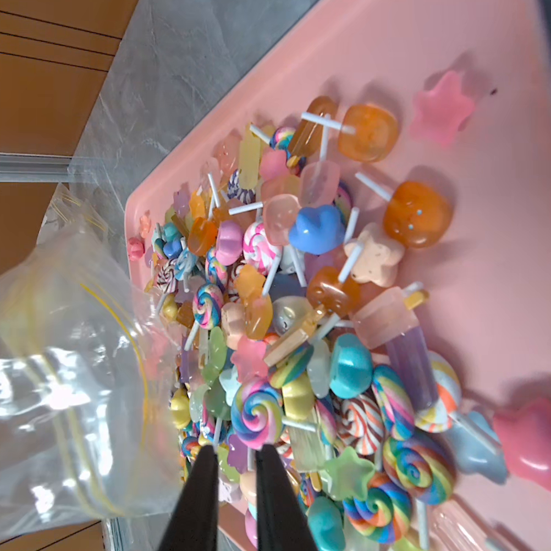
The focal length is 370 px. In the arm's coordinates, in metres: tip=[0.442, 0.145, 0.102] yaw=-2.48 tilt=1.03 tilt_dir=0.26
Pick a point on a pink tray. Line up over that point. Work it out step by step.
Pink tray: at (432, 6)
Going straight down, the gripper lands at: (398, 394)
Gap right in the picture ≈ -0.006 m (as if seen from straight overhead; perspective puts the point's pixel right of the landing spot)
Gap up in the picture ≈ 0.128 m
Picture right, in the arm's axes = (cos(yaw), sin(yaw)) = (cos(-2.48), sin(-2.48)) = (-0.789, -0.614)
Picture up, in the arm's axes = (-sin(yaw), cos(yaw)) = (0.614, -0.789)
Move = gap right × picture right + gap up × picture up = -0.006 × (-0.789, -0.614) + 0.128 × (0.614, -0.789) = (0.083, -0.097) m
New position = tip + move = (0.442, 0.145) + (0.083, -0.097) = (0.525, 0.048) m
Length of the move = √(0.083² + (-0.097)²) = 0.128 m
Lined up before moving (within 0.02 m)? 0.128 ≥ 0.02, so no
